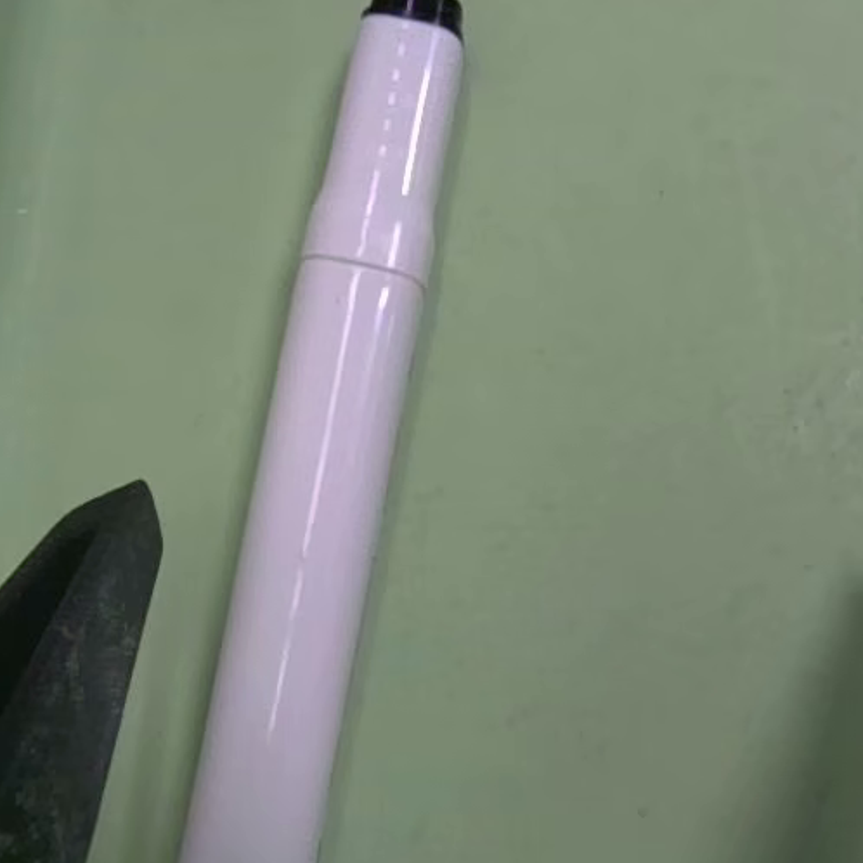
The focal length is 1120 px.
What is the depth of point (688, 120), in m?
0.150
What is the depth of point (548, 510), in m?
0.147
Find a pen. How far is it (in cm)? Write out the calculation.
Position in the image: (326, 519)
Edges: (237, 561), (368, 586)
Apparent span = √((368 - 237)² + (586 - 561)²) = 133 px
True span ≈ 1.6 cm
Distance from the camera = focal length × true span / apparent span = 1120 × 1.6 / 133 = 13.5 cm
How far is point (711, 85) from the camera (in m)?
0.150
